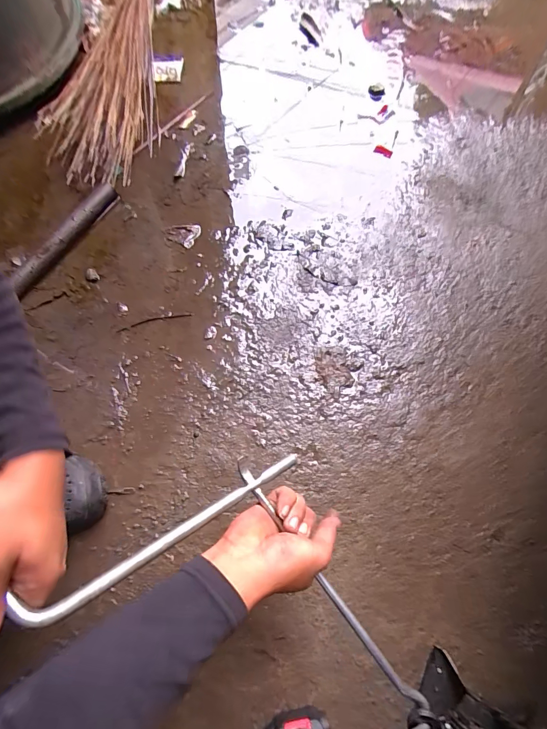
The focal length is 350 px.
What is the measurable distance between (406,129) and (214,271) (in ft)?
1.68

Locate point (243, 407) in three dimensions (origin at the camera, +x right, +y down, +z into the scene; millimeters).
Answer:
(-50, 74, 560)

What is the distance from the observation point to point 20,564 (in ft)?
0.73

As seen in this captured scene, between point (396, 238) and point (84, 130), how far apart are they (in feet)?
2.05

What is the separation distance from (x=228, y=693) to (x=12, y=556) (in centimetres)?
36.7

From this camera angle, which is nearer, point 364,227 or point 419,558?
point 419,558

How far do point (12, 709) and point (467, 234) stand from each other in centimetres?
86.2

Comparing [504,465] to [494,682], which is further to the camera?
[504,465]

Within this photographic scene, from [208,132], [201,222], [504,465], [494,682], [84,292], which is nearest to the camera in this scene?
[494,682]

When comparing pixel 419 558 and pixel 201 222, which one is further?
pixel 201 222

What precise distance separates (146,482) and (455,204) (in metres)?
0.76

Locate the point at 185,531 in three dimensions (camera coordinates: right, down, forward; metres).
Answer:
(-0.080, 0.152, 0.296)

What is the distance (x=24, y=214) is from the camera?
711mm

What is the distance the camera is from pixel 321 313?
2.059 ft

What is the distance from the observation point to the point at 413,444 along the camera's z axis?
0.54m

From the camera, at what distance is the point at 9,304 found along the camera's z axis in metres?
0.29

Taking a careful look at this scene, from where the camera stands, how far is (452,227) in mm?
700

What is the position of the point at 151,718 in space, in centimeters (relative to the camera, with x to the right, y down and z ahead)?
(-8.2, 23.9, 20.5)

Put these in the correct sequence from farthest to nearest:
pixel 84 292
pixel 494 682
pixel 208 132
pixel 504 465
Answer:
1. pixel 208 132
2. pixel 84 292
3. pixel 504 465
4. pixel 494 682

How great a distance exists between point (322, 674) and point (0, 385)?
0.50m

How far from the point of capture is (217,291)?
64.2cm

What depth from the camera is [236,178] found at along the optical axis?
748 mm

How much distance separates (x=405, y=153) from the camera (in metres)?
0.78
